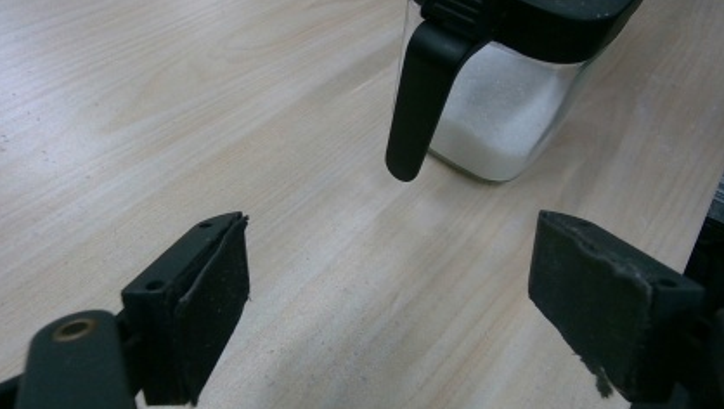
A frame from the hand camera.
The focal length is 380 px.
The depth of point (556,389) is 0.126 meters.
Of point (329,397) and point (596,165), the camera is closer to point (329,397).
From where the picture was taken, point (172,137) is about 0.183 meters away.
